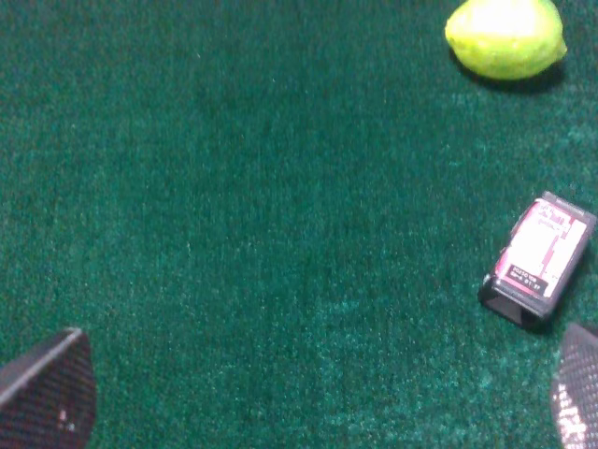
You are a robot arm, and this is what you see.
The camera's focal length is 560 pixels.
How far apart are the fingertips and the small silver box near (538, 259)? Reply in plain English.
The small silver box near (538, 259) is 27.8 cm away.
